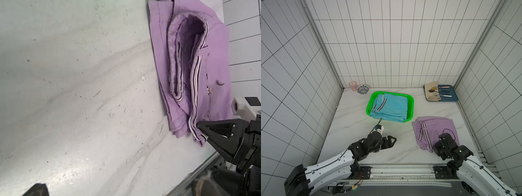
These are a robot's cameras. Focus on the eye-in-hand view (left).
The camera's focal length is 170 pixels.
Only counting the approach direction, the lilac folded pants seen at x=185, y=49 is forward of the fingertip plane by 266 mm.
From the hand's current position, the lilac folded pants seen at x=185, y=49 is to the right.
